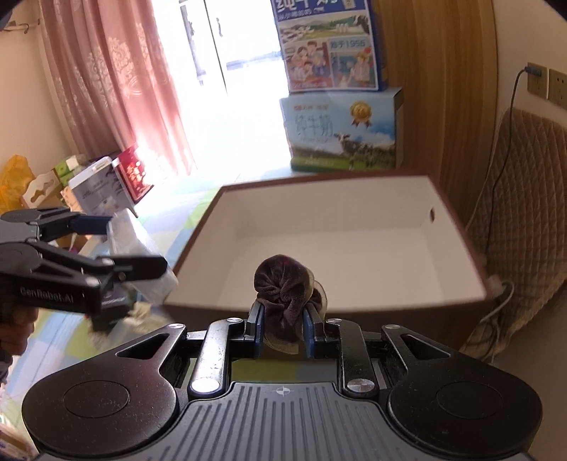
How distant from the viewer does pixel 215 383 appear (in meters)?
0.058

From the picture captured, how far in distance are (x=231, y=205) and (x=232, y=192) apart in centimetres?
2.7

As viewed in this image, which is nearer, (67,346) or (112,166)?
(67,346)

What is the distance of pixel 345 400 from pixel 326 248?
401mm

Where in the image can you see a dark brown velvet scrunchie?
(284, 284)

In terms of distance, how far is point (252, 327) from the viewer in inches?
3.81

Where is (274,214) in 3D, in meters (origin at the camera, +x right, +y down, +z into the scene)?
(-0.014, -0.055, 0.464)

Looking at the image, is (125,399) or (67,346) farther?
(67,346)

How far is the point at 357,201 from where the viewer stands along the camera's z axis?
422 millimetres

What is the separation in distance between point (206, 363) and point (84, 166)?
1.769m

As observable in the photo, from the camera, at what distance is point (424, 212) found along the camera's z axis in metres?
0.402

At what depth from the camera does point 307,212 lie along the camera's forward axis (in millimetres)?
451

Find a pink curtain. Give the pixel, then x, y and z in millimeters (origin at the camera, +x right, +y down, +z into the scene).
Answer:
(117,82), at (-1070, -1058, 1225)

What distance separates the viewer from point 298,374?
0.975ft

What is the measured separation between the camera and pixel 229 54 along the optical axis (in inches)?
54.40

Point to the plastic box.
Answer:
(133, 240)

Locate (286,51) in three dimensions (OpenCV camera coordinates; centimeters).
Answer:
(0.9, -45.3, 49.9)

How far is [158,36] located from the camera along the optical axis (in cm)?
105.0

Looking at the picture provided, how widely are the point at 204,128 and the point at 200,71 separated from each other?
398 mm

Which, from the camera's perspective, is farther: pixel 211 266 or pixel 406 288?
pixel 211 266
